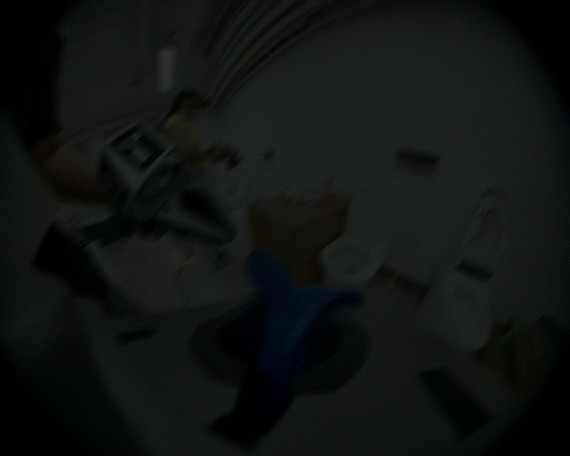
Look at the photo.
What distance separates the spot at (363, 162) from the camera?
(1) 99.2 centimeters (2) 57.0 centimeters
1
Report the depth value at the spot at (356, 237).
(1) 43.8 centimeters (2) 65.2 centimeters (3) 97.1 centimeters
3
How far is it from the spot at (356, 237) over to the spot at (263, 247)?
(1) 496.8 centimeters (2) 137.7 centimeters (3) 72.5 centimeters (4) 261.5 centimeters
3
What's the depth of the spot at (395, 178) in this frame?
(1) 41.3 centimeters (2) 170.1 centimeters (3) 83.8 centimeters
3
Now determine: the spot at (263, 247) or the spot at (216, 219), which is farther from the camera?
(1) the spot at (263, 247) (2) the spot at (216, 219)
1
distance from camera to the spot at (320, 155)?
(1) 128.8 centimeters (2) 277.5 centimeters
1
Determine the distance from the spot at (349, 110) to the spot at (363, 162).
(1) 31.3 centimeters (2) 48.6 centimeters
2
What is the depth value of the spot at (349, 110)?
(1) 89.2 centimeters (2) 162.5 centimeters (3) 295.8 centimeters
1
